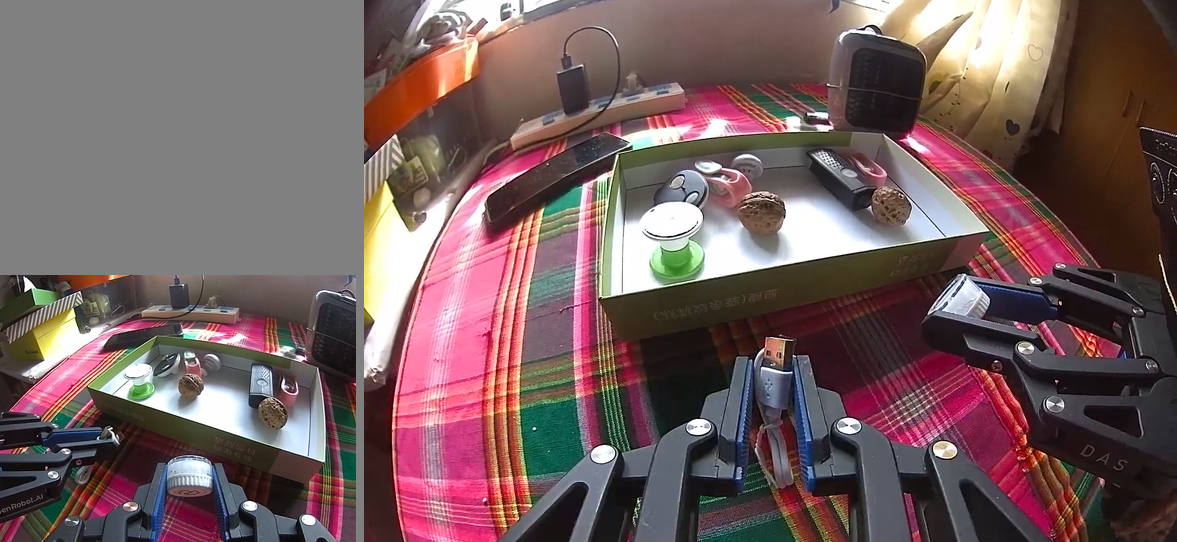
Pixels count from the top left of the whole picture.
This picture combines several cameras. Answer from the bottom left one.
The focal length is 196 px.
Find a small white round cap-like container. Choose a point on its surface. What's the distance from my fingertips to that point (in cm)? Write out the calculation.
Where the fingertips would meet: at (188, 474), depth ≈ 12.9 cm
Small white round cap-like container: at (188, 476), depth ≈ 10.3 cm
Forward = object depth - fingertip depth = 10.3 - 12.9 = -2.6 cm
Right of the fingertips ≈ -0.1 cm
Down from the fingertips ≈ -0.6 cm
Straight-line distance = √(forward² + right² + down²) = √((-2.6)² + (-0.1)² + (-0.6)²) = 2.7 cm
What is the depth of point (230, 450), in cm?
15.5
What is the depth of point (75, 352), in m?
0.374
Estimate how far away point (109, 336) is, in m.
0.419
